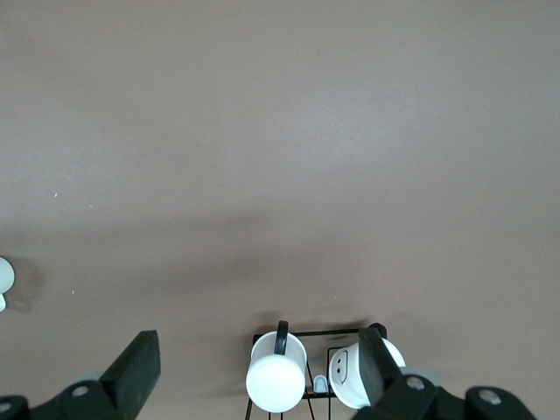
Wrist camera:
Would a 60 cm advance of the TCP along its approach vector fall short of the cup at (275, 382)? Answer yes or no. No
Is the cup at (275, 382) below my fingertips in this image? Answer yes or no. Yes
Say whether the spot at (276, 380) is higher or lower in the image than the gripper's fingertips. Lower
